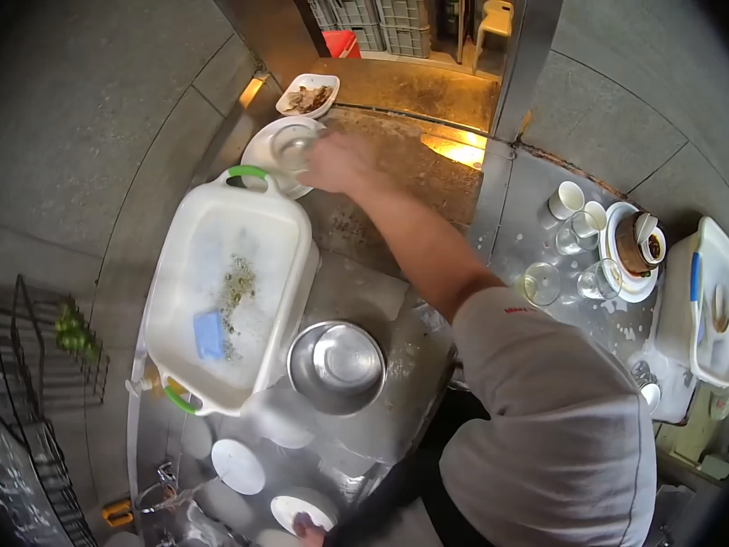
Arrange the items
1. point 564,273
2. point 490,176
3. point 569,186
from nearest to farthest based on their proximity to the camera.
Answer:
point 569,186 < point 564,273 < point 490,176

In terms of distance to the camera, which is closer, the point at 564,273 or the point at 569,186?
the point at 569,186

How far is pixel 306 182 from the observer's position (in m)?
0.410

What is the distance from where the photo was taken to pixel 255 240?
1.669 ft

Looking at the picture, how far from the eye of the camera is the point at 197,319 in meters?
0.514

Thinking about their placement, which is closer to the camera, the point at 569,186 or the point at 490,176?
the point at 569,186

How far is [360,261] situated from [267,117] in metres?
0.454

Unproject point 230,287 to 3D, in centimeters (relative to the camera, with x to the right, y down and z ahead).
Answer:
(-27.7, 2.9, 53.6)

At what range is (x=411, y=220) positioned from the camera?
35.4 centimetres

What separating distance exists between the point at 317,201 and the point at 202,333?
0.387 meters

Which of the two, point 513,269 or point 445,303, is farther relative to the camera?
point 513,269

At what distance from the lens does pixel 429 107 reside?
59.3 cm

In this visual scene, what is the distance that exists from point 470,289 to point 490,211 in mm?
287

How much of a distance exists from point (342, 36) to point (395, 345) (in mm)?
1273

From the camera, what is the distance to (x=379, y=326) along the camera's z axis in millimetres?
547

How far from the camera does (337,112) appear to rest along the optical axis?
638 millimetres

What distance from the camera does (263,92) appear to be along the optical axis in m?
0.577

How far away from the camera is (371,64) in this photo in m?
0.653

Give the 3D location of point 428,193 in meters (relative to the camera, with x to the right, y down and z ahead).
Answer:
(0.134, -0.165, 0.558)

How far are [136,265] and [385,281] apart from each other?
1.751ft

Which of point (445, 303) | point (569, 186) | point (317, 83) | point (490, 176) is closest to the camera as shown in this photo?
point (445, 303)

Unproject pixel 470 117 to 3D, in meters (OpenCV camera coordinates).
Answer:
(0.259, -0.370, 0.564)

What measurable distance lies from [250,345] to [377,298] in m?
0.267
